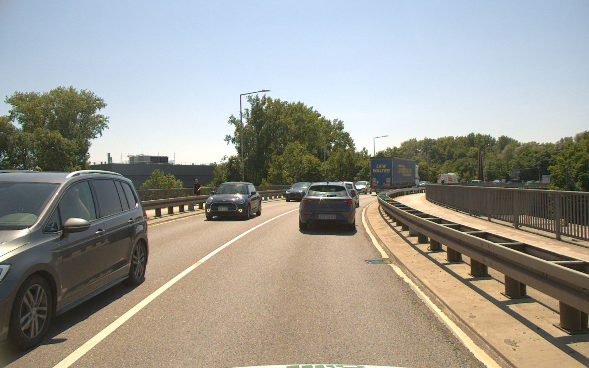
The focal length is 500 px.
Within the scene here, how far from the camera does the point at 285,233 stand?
14.4 meters

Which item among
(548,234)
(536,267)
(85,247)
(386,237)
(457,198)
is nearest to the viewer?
(536,267)

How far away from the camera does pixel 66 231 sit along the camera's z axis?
5.25m

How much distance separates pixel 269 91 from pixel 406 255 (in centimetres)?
3353

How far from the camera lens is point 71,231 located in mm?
5346

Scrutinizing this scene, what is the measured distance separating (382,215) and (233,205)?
5.85 m

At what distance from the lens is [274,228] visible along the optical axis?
51.2 ft

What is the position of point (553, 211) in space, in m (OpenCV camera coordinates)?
(5.54, 0.63, 10.79)

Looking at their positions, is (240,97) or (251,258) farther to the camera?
(240,97)

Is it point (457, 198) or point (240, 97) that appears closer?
point (457, 198)

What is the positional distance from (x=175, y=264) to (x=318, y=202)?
19.7 ft

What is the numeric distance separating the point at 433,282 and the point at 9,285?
17.2 feet

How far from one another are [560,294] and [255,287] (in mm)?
4100

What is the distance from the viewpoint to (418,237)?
12.0 metres

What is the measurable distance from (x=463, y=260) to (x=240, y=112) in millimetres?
35206

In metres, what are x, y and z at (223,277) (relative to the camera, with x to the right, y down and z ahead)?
(-1.20, 1.47, 7.90)

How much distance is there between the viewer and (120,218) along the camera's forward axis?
6.62 m

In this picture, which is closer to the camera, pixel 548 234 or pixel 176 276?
pixel 176 276

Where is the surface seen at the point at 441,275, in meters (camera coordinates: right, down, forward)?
(2.19, 1.39, 7.61)

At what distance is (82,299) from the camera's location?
212 inches

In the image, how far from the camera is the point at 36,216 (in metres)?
6.46

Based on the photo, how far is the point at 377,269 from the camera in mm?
8501

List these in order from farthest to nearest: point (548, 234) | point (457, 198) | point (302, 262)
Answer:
point (457, 198) > point (548, 234) > point (302, 262)
